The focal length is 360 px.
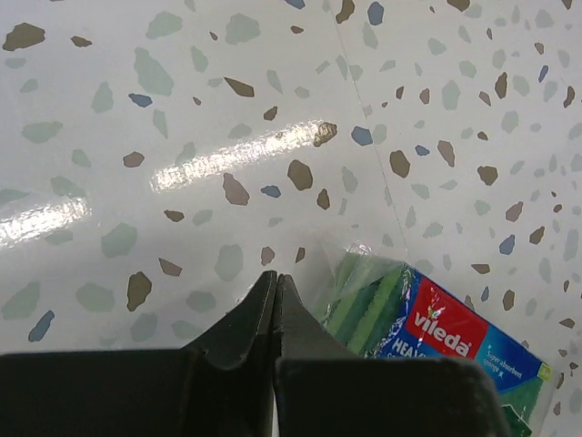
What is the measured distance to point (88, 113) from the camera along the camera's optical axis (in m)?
0.176

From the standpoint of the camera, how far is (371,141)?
0.229m

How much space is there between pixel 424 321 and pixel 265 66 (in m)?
0.163

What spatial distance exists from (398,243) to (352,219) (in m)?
0.038

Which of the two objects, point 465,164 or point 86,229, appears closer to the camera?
point 86,229

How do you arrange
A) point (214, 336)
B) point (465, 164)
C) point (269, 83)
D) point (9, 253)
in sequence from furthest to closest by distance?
point (465, 164) → point (269, 83) → point (9, 253) → point (214, 336)

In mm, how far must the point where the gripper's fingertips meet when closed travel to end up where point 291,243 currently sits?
65

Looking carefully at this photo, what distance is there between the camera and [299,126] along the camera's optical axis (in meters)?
0.213

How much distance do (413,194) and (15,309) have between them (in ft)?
0.765

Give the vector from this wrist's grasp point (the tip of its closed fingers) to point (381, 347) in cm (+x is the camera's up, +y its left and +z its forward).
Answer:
(-3.3, -4.7, 1.2)

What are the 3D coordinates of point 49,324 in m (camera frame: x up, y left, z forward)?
(-0.051, 0.121, 0.172)

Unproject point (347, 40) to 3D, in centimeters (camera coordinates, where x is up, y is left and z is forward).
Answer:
(11.4, -3.2, 22.2)

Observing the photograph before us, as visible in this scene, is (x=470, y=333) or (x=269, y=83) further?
(x=269, y=83)

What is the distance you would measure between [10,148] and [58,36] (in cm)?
5.9

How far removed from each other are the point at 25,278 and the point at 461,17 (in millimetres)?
314

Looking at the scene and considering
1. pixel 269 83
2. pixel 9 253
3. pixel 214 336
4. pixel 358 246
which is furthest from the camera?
pixel 358 246

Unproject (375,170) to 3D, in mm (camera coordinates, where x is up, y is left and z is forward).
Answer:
(33, -51, 230)

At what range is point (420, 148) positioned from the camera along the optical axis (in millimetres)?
241

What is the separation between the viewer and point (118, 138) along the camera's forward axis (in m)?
0.181

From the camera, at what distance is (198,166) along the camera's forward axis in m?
0.194

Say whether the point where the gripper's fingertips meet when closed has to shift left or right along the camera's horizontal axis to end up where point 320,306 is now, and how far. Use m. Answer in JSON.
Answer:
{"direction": "right", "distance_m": 0.023}

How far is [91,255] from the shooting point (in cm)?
17.8

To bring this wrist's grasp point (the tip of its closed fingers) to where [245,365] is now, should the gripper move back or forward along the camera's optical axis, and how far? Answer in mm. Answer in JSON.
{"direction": "back", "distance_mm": 91}

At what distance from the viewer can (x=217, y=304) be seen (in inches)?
7.81

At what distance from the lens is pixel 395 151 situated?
0.234 metres

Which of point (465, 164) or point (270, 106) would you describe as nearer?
point (270, 106)

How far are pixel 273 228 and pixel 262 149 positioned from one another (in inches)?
1.82
